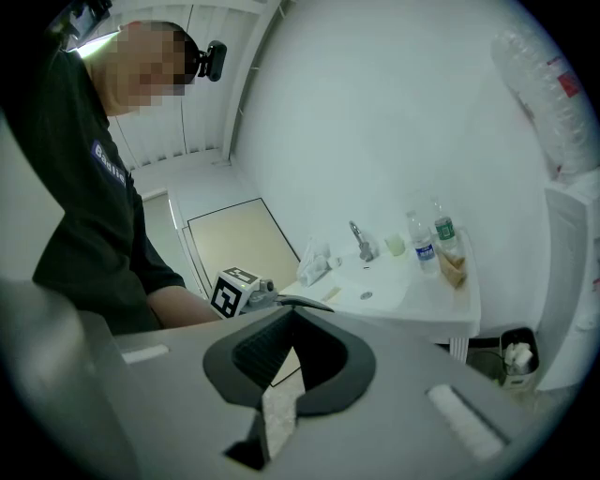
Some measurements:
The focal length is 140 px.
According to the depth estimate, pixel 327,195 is 94.2 centimetres from the camera.
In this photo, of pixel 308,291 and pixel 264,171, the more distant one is pixel 264,171.
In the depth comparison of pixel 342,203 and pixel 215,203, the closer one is pixel 342,203.
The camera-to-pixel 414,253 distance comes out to 55.7 centimetres.
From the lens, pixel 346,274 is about 89.7 centimetres away.
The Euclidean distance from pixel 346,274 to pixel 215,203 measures 181.7 centimetres.
